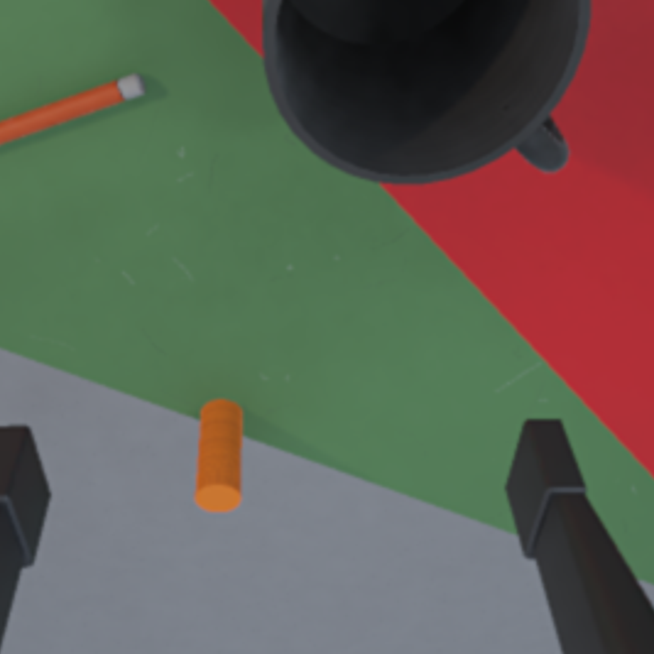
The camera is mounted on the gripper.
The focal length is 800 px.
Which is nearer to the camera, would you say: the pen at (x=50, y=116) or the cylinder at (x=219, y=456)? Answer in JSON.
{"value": "pen"}
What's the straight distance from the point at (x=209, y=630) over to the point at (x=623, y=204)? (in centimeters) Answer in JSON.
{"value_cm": 213.8}
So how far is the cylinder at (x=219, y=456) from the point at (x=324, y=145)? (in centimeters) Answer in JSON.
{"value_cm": 21.2}
